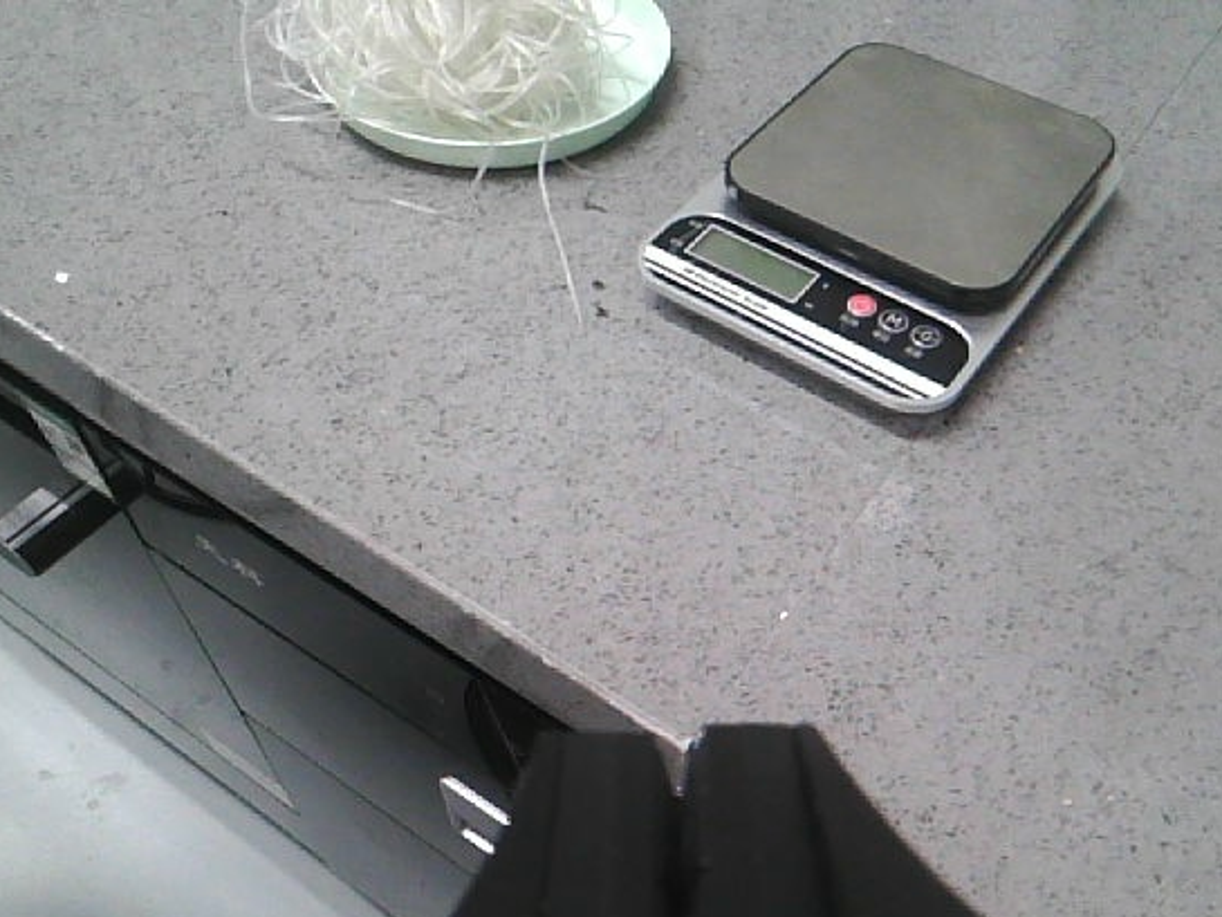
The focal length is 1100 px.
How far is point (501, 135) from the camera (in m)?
0.515
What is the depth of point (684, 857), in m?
0.094
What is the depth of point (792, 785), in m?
0.100
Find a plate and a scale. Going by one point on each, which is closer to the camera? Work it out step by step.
Plate: pixel (642, 61), depth ≈ 56.4 cm
Scale: pixel (886, 225), depth ≈ 45.8 cm
Compare the depths: 45.8 < 56.4
Closer: scale
